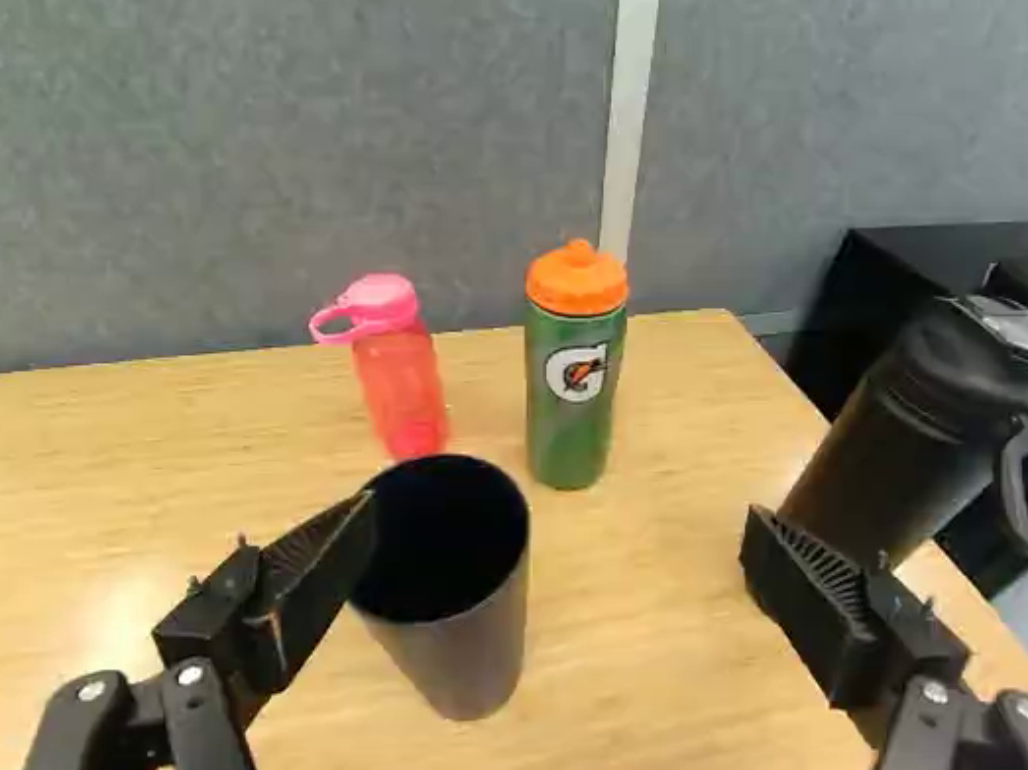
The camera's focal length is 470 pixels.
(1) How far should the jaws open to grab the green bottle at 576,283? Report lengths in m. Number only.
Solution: 0.07
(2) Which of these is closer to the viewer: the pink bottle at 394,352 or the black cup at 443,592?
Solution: black cup
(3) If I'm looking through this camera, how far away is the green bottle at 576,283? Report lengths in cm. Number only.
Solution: 31
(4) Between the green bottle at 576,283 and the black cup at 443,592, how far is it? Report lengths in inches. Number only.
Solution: 9
